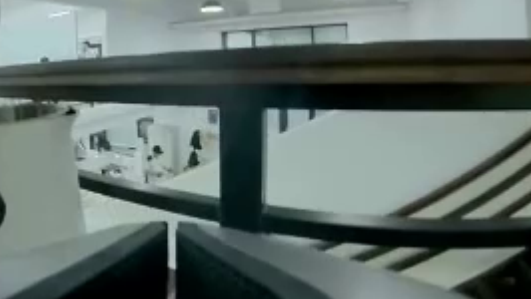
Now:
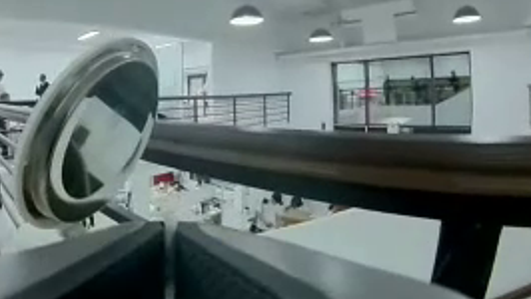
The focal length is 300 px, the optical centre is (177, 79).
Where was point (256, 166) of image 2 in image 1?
[94, 84]
